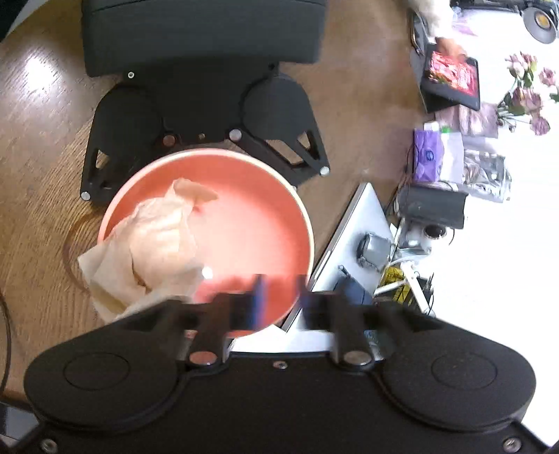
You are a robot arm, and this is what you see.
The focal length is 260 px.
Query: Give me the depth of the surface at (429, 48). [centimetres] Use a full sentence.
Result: Looking through the camera, the surface at (429, 48) is about 58.7 cm away.
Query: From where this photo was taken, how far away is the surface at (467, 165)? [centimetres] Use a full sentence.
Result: The surface at (467, 165) lies at roughly 62.5 cm from the camera.
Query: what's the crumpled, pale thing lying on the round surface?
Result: it looks like a crumpled tissue or napkin.
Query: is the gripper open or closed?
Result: it's open
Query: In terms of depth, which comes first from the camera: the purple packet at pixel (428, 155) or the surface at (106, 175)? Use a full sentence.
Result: From the camera's viewpoint, the closer of the purple packet at pixel (428, 155) and the surface at (106, 175) is the surface at (106, 175).
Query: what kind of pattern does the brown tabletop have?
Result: a wood grain pattern
